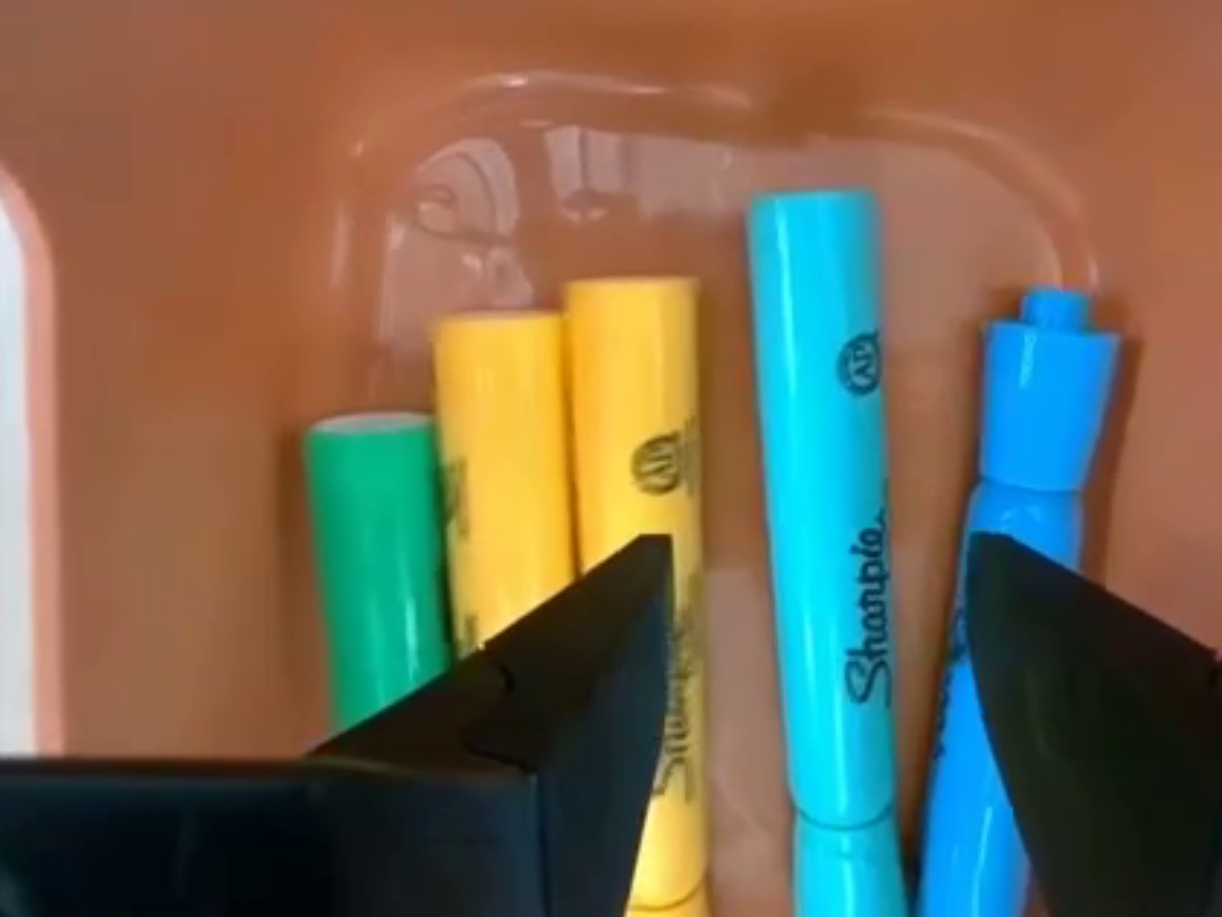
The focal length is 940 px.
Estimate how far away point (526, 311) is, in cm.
13.9
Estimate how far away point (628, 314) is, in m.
0.127
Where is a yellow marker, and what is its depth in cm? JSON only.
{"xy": [497, 346], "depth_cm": 12.6}
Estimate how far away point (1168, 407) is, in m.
0.133
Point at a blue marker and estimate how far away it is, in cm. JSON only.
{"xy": [808, 227], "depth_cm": 12.5}
